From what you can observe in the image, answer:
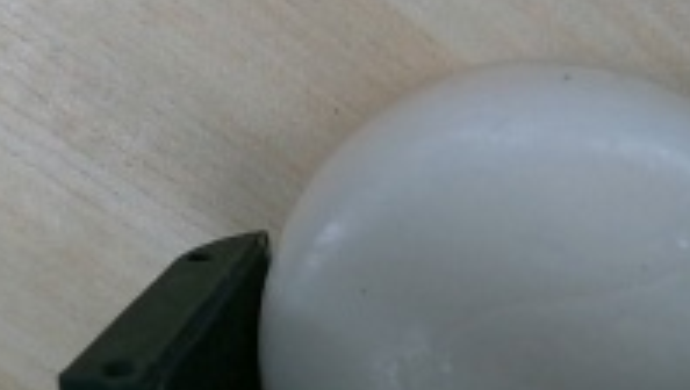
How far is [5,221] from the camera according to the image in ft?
0.400

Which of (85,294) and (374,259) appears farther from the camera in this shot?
(85,294)

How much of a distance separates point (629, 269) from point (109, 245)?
3.22 inches

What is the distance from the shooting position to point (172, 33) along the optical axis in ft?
0.368

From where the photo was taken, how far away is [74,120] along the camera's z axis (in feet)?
0.384

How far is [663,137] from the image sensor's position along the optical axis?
0.067 metres

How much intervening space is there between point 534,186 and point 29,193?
8.3 cm

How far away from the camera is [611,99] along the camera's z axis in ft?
0.228

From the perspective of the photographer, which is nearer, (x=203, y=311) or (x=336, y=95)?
(x=203, y=311)

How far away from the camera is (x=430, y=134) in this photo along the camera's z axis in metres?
0.070

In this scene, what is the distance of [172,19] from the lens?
112 mm

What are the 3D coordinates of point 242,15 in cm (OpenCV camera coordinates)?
(-1.4, -2.5, 11.0)

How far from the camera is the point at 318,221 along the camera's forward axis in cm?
7.3

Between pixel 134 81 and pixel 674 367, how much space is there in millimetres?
83

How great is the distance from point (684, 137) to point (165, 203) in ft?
0.253

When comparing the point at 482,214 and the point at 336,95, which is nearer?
the point at 482,214

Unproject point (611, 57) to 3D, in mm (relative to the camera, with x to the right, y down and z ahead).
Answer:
(38, -20, 104)

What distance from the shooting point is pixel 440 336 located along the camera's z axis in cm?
6.8

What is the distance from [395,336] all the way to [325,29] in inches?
2.13

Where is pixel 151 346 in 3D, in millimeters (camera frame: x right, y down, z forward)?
(-17, 14, 70)
